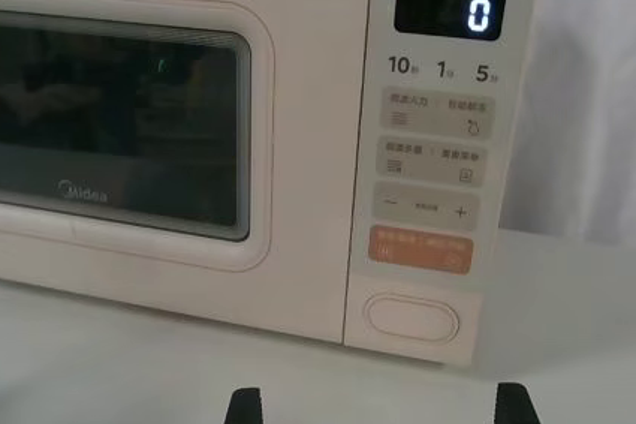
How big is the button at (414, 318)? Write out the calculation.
True size ≈ 5.7 cm
Endpoints: (364, 309), (458, 326)
Apparent size = √((458 − 364)² + (326 − 309)²) = 96 px
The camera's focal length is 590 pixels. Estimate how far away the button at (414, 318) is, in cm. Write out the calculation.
Depth = focal length × true size / apparent size = 590 × 5.7 / 96 = 35.0 cm
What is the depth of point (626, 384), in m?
0.378
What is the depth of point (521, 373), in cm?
38.1
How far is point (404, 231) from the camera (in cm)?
33.3
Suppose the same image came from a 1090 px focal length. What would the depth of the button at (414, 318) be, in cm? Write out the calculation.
Depth = focal length × true size / apparent size = 1090 × 5.7 / 96 = 64.7 cm
